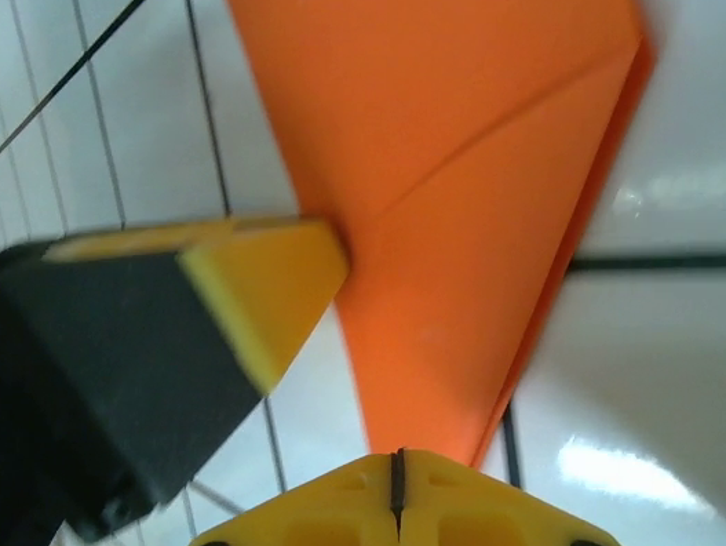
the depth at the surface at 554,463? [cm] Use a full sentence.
The camera is separated from the surface at 554,463 by 10.5 centimeters.

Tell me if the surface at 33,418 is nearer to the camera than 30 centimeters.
yes

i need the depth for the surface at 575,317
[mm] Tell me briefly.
The surface at 575,317 sits 95 millimeters from the camera.

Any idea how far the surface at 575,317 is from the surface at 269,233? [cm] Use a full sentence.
The direct distance between the surface at 575,317 and the surface at 269,233 works out to 6.6 centimeters.

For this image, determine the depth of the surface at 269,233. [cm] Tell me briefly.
The surface at 269,233 sits 12.2 centimeters from the camera.

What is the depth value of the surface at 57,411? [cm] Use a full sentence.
The surface at 57,411 lies at roughly 11.3 centimeters from the camera.

